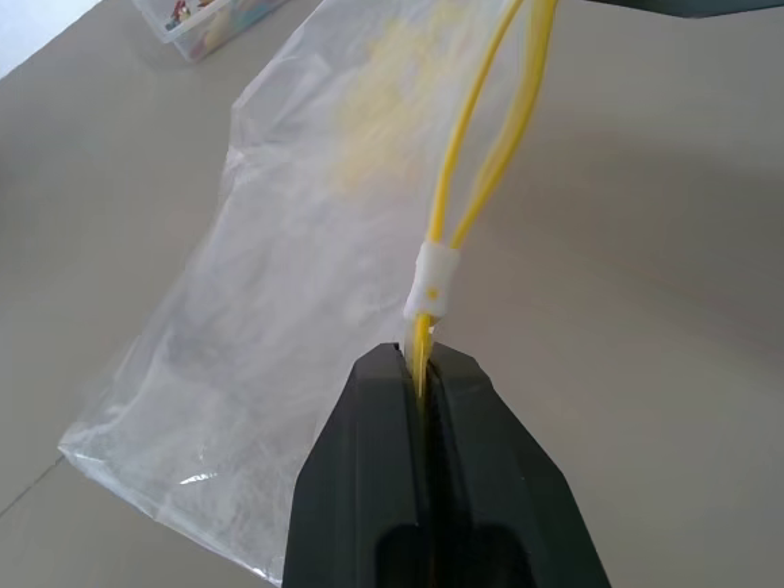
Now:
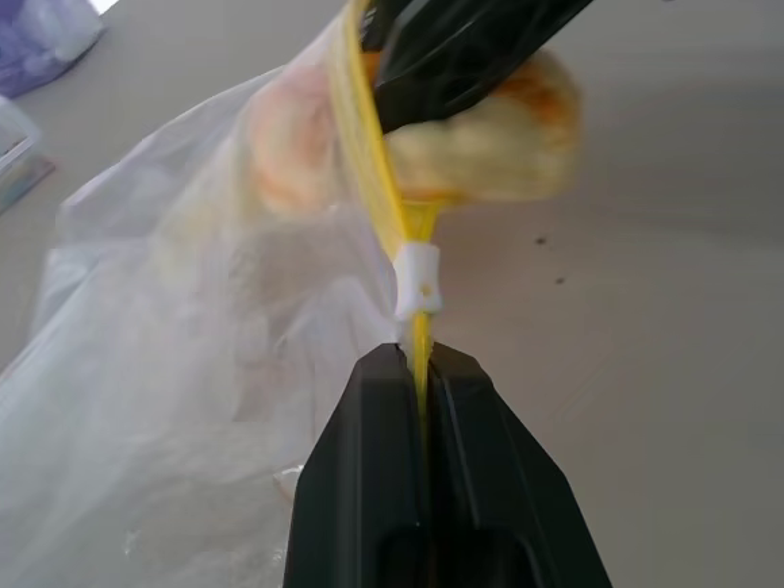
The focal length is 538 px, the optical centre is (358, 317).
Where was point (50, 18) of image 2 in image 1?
out of view
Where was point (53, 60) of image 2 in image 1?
out of view
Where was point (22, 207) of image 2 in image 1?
[259, 32]
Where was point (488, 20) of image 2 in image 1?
moved
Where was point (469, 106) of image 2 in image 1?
out of view
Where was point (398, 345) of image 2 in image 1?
on the gripper
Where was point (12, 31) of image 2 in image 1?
out of view
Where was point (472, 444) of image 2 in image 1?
on the gripper
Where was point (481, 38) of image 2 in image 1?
out of view
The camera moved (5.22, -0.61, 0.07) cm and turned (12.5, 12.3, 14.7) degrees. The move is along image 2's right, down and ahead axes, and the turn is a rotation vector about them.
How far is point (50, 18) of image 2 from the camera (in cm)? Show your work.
Match in image 1: out of view, so can't triangulate
Estimated depth ~ 53.2 cm
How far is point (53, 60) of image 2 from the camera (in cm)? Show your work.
Match in image 1: out of view, so can't triangulate
Estimated depth ~ 54.6 cm
